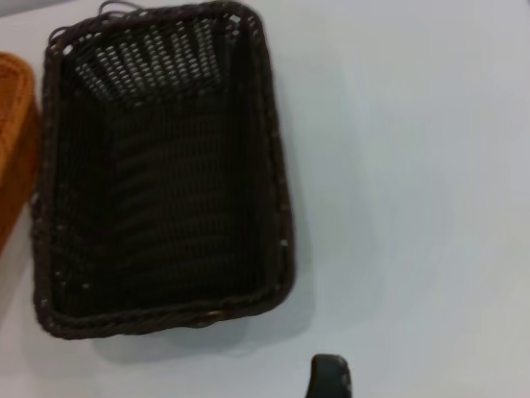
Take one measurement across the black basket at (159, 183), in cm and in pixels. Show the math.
Physical size ≈ 21.4 cm
Opposite edges: (41, 171), (283, 164)
Size in the image = √((283 - 41)² + (171 - 164)²) = 242 px
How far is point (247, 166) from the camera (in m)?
0.581
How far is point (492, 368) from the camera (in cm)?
47.0
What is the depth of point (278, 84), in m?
0.619
